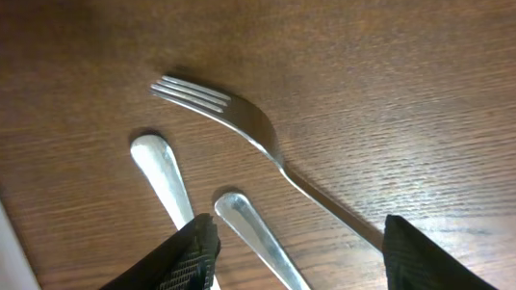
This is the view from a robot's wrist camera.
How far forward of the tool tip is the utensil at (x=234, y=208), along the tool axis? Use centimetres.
6.5 cm
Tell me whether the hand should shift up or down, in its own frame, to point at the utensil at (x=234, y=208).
down
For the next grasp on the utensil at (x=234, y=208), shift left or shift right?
left
